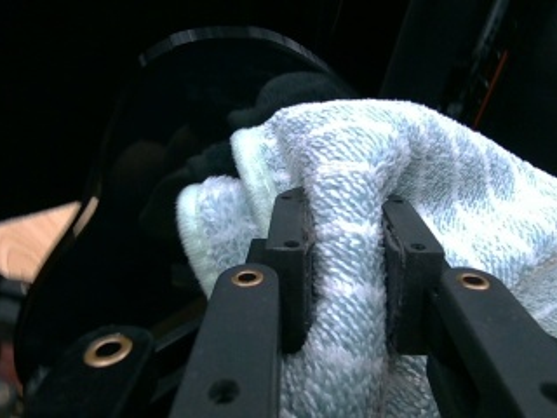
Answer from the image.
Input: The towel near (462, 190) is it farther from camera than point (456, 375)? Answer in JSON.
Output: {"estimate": true}
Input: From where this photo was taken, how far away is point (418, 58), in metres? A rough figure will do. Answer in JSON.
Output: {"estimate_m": 1.33}
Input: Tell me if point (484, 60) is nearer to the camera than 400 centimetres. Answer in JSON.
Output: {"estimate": true}
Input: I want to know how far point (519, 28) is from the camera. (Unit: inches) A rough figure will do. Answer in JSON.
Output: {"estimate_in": 59}
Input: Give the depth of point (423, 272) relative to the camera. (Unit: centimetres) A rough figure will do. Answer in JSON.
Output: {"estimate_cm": 7}
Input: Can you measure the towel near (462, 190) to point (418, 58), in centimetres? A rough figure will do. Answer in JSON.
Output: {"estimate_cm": 139}
